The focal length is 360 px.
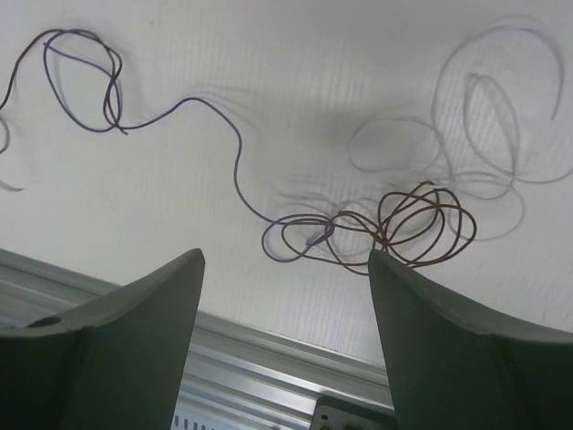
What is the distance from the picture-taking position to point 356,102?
0.777 ft

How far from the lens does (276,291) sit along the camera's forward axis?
30.1 cm

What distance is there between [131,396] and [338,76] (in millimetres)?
214

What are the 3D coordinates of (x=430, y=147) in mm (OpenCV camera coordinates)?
(95, -45, 235)

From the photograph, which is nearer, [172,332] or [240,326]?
[172,332]

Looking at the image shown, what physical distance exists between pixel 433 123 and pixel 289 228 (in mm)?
125

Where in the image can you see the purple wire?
(239, 150)

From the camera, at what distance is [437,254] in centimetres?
25.8

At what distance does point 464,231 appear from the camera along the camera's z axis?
24.8cm

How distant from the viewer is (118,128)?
28.4 centimetres

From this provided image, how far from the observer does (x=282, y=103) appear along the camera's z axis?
248mm

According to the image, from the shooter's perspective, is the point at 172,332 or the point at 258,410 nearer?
the point at 172,332

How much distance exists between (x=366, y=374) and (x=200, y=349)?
0.155m

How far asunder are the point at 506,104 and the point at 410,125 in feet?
0.187

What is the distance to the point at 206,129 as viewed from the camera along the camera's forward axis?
26.8 cm

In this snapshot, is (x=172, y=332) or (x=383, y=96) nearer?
(x=172, y=332)

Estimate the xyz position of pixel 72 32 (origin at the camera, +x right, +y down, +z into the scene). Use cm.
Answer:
(-16.0, -13.7, 26.7)

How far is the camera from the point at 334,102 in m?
0.240
